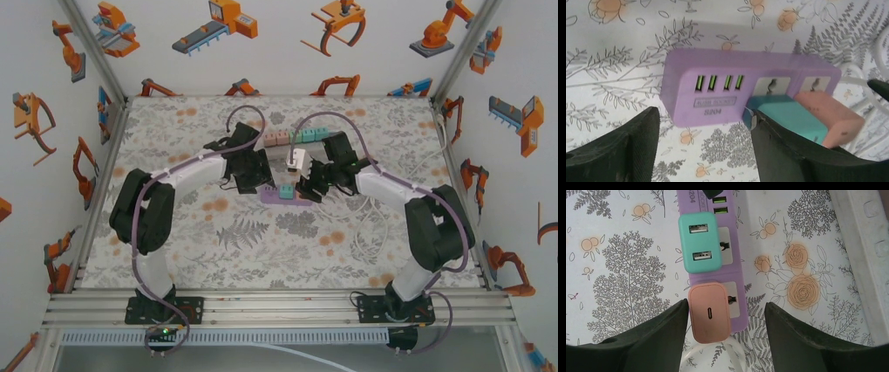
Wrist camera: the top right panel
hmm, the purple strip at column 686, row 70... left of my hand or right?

left

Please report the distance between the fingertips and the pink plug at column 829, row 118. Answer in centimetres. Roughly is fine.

roughly 10 cm

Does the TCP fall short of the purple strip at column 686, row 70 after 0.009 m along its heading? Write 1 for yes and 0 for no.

1

